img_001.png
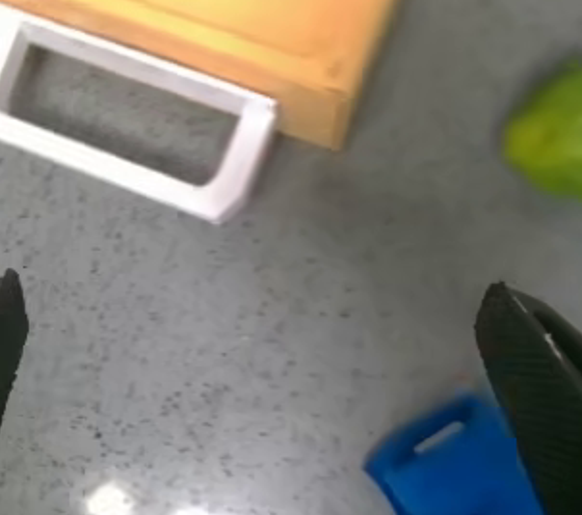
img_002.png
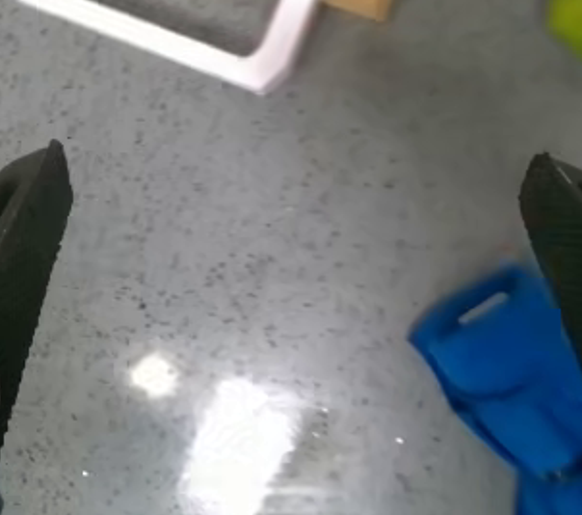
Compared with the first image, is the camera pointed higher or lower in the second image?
lower
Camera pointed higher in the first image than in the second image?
yes
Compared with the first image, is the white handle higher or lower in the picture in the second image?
higher
